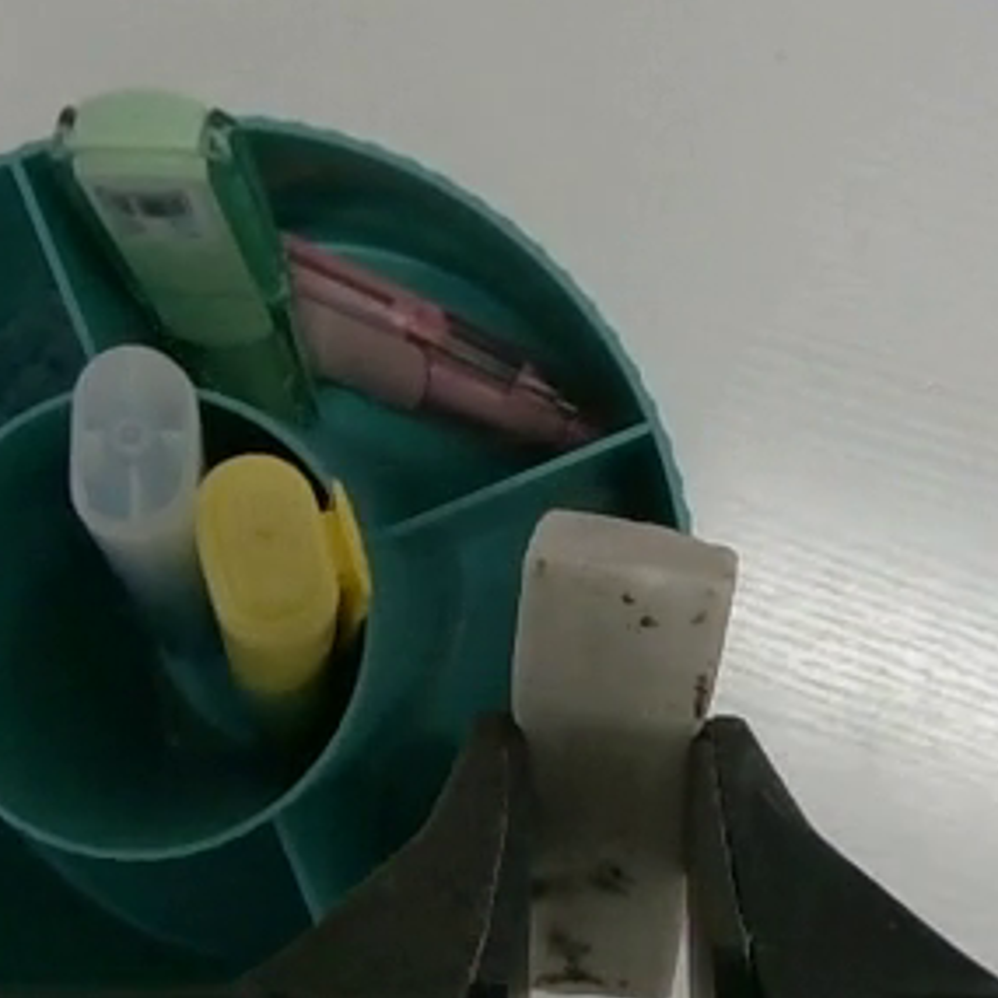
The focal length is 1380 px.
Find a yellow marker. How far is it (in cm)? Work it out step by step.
Pixel: (288, 576)
Edge pixels: (211, 601), (366, 559)
Size in the image = sqrt((366 - 211)^2 + (601 - 559)^2) = 161 px
Physical size: about 1.9 cm
Depth = focal length * physical size / size in the image = 1380 * 1.9 / 161 = 16.3 cm
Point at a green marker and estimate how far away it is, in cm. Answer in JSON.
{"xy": [155, 162], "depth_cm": 19.3}
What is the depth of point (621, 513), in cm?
22.8
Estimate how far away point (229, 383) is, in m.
0.243
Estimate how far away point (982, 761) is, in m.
0.303
